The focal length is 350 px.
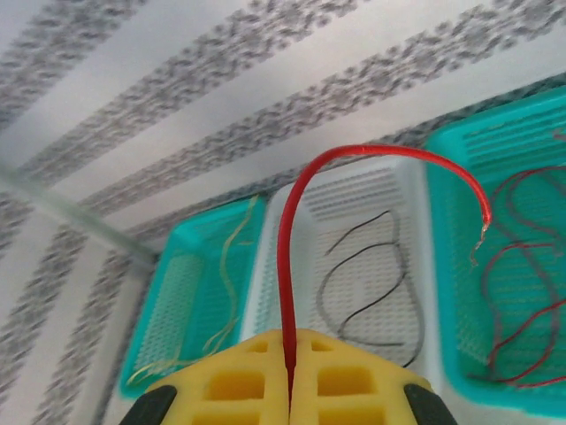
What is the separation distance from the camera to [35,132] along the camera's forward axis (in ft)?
2.09

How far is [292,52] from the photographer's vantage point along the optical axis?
0.46m

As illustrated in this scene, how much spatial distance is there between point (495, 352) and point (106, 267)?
85.0 centimetres

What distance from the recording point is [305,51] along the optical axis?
1.486 ft

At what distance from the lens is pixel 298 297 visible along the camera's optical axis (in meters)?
0.58

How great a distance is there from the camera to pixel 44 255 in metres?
0.77

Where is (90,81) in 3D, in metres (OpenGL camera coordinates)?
(-0.298, 0.208, -0.533)

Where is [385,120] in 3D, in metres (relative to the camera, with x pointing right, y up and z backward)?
(0.154, 0.144, -0.526)

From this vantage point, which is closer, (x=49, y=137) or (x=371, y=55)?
(x=371, y=55)

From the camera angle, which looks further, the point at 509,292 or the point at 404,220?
the point at 404,220

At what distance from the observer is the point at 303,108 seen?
1.730ft

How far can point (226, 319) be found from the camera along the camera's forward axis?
668 mm

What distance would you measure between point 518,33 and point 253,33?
0.32 meters

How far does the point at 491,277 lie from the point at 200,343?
51.5 centimetres

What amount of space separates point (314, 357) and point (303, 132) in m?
0.52

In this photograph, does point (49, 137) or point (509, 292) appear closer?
point (509, 292)

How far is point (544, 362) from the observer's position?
0.37 m

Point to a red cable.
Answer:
(285, 230)
